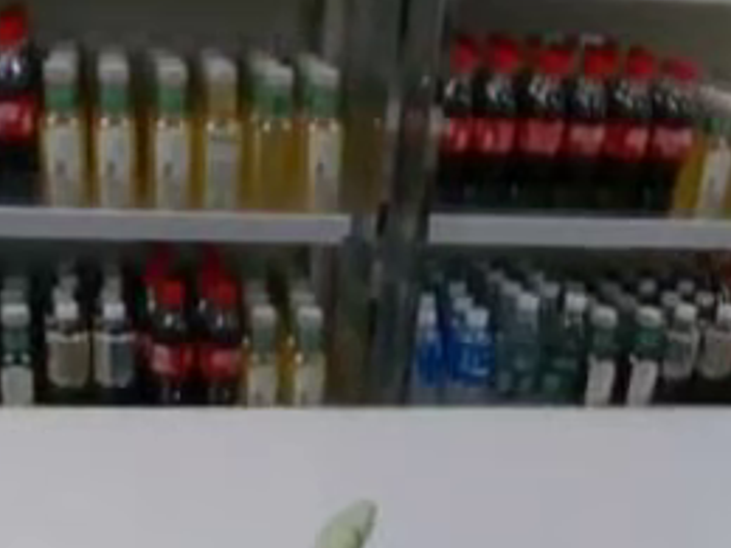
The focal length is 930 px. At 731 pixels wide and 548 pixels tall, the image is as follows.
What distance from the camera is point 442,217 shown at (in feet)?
4.446

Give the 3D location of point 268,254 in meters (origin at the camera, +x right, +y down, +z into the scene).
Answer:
(-0.162, -0.030, 1.524)

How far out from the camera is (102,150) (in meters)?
1.233

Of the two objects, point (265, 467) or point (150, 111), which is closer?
point (265, 467)

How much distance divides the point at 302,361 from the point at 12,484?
0.950 meters

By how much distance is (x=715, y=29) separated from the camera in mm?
1758

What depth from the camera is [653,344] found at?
1514mm

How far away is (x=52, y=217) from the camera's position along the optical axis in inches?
47.37

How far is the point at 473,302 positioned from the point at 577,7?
0.529 m

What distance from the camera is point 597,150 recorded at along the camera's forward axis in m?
1.435

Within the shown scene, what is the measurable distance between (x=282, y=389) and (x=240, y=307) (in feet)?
0.460

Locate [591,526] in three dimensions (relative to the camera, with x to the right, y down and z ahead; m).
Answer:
(0.114, 0.129, 0.469)

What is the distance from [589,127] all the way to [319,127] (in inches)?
16.04

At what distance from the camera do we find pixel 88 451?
472 millimetres

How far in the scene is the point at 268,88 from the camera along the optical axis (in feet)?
4.257

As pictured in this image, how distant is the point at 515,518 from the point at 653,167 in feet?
3.632

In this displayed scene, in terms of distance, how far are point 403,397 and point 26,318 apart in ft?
1.862

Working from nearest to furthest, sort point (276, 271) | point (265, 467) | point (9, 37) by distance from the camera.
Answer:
point (265, 467)
point (9, 37)
point (276, 271)

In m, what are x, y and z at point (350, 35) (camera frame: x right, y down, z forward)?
(-0.027, -0.350, 1.417)

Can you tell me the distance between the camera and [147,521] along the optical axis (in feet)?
1.383

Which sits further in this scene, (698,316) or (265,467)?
(698,316)

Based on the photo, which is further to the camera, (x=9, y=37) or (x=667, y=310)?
(x=667, y=310)

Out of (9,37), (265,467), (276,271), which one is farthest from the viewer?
(276,271)
